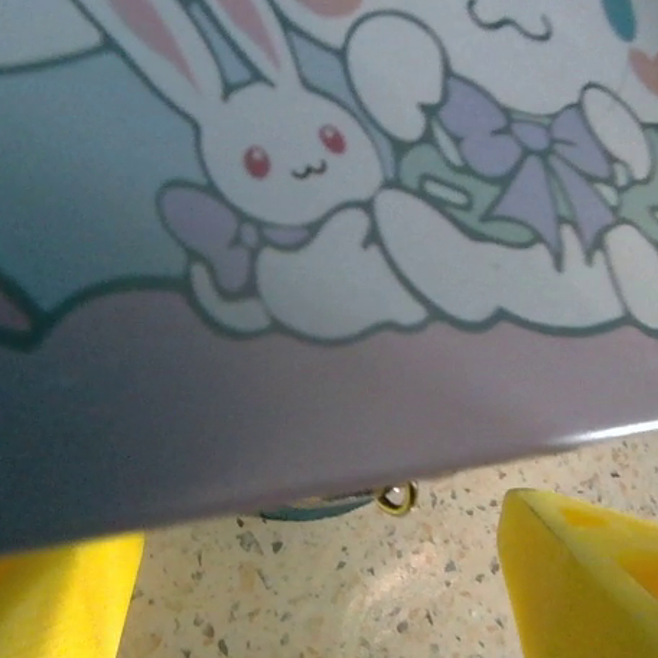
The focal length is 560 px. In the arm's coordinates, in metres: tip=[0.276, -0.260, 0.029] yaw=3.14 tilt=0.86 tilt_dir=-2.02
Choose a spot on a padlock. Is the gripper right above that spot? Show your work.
Padlock: pixel (326, 510)
Going straight down, the gripper lands at: (278, 510)
Error right in the picture ≈ 0.010 m
Error up in the picture ≈ 0.000 m
Picture right, in the arm's axes = (cos(yaw), sin(yaw)) = (cos(3.14), sin(3.14)) = (-1.000, 0.002)
Picture up, in the arm's axes = (-sin(yaw), cos(yaw)) = (-0.002, -1.000)
Move = error right × picture right + error up × picture up = 0.010 × (-1.000, 0.002) + 0.000 × (-0.002, -1.000) = (-0.010, 0.000) m
Goal = tip + move = (0.276, -0.260) + (-0.010, 0.000) = (0.266, -0.260) m
Distance to move = √((-0.010)² + 0.000²) = 0.010 m
Lined up (within 0.02 m)? 0.010 < 0.02, so yes
